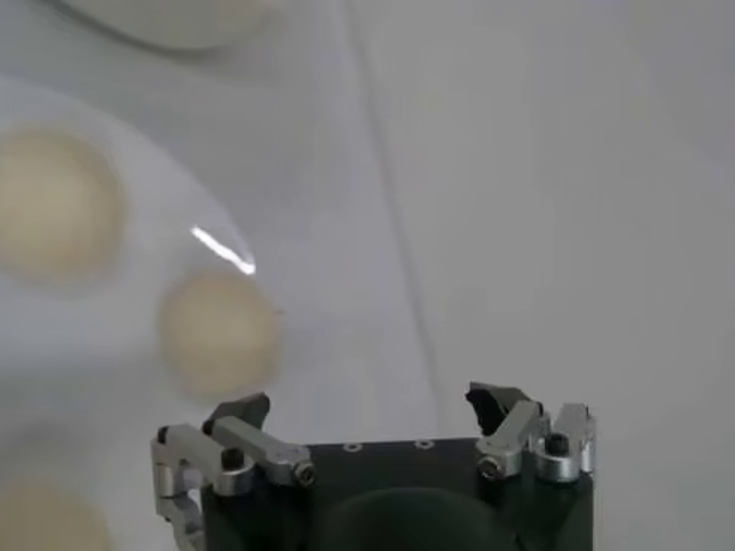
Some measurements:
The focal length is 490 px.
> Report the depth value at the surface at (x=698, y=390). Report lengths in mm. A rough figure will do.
422 mm from the camera.
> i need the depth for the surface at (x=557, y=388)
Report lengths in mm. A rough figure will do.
Somewhere near 493 mm.
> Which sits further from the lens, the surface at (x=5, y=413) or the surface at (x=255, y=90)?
I'd go with the surface at (x=255, y=90).
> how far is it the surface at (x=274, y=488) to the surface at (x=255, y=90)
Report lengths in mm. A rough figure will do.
Around 420 mm.
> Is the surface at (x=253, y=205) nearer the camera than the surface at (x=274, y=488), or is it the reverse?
The closer one is the surface at (x=274, y=488).
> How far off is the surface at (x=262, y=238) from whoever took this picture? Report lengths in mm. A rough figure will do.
I'd say 432 mm.
